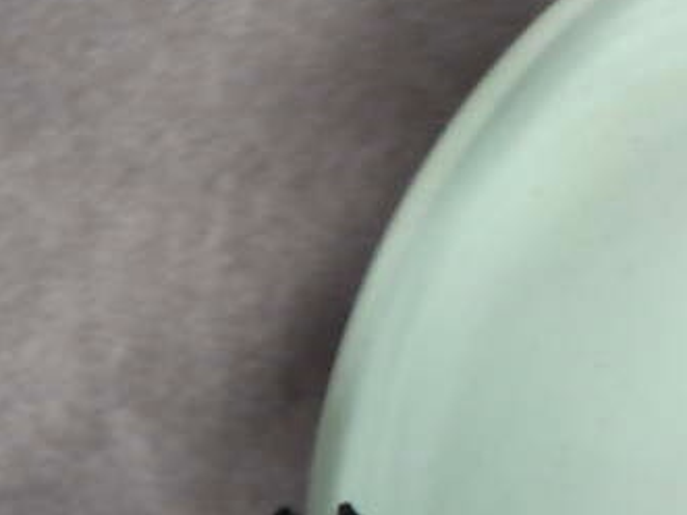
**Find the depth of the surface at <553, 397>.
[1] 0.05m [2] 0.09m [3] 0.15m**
3

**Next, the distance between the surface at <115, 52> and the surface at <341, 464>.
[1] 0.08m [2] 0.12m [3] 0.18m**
1

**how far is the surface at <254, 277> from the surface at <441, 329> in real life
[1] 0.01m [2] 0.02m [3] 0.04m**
3

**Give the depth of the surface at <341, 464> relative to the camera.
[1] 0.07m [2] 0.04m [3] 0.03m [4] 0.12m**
4

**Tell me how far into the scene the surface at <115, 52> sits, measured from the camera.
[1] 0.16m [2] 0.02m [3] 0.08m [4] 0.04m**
1

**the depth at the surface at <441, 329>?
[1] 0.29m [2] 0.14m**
2

